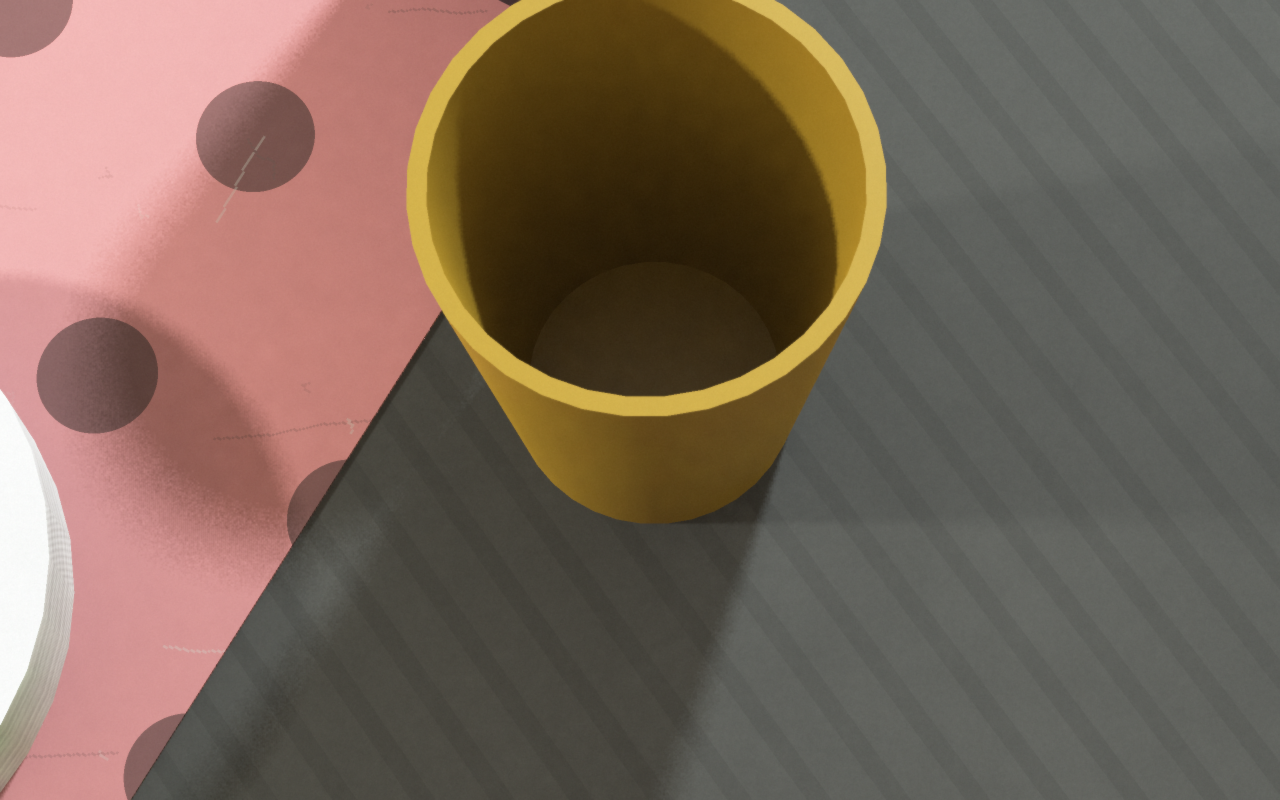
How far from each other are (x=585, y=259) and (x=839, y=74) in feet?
0.31

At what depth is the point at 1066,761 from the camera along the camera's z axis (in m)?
0.58

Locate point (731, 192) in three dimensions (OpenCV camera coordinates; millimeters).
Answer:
(15, -35, 569)

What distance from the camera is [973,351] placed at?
1.969ft

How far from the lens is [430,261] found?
502 millimetres

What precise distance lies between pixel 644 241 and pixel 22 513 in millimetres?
117

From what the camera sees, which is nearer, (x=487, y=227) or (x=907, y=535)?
(x=487, y=227)

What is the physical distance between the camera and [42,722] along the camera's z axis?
582mm

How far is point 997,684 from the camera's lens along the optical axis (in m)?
0.58

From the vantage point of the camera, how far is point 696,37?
0.53 meters

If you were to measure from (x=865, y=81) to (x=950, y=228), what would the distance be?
3.2cm

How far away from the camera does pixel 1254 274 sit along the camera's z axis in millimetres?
603

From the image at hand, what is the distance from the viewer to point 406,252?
1.990ft

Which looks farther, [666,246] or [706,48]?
[666,246]

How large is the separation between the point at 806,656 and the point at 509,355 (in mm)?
112

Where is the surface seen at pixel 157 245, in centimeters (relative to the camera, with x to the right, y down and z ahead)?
(-8.6, -2.8, 60.8)

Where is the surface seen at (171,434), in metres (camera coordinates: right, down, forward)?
(-0.082, 0.006, 0.597)

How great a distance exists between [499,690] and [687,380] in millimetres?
63

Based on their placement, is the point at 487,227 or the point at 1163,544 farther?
the point at 1163,544

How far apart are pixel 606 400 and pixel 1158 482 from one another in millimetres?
137

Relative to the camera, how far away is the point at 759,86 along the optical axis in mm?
532
